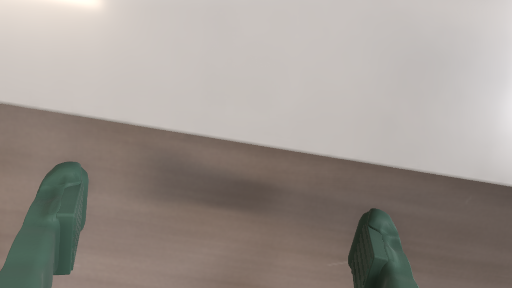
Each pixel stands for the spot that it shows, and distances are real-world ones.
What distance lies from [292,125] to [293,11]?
44 mm

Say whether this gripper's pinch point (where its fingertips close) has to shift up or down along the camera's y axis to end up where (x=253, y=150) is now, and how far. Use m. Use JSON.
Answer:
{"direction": "up", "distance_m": 0.031}

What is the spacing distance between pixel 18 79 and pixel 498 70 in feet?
0.619

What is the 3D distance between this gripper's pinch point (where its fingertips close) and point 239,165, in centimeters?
4.3

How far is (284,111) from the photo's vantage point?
0.481ft

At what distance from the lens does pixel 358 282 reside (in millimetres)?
151

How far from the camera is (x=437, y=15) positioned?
0.140 meters

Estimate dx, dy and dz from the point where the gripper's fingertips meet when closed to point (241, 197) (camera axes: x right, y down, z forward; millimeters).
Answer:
(5, -2, 43)

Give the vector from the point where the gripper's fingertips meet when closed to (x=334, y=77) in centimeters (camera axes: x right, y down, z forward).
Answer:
(4.5, -6.1, -2.9)

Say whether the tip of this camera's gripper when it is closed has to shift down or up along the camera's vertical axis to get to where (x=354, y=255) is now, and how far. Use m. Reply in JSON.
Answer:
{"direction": "down", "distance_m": 0.018}

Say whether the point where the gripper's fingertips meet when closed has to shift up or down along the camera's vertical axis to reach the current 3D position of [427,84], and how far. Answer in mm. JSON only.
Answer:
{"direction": "up", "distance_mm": 59}

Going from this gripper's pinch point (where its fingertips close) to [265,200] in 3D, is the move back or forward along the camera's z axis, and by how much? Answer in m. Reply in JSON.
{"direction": "forward", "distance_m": 0.045}

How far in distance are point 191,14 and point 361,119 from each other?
79 millimetres

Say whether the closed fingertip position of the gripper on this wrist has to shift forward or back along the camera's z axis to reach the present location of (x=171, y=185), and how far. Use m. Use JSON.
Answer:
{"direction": "forward", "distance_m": 0.038}

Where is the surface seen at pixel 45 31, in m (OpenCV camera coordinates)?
(-0.076, -0.041, 0.132)

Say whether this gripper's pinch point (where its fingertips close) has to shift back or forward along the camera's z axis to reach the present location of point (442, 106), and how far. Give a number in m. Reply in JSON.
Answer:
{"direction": "back", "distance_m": 0.022}

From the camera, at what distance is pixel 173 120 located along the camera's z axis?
0.475 ft

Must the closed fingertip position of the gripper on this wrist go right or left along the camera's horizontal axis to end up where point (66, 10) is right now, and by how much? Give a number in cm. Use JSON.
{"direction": "left", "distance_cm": 5.4}

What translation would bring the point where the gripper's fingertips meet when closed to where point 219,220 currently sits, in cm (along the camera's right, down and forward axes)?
(-0.8, 1.2, 4.6)

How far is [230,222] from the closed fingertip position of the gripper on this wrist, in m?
0.049
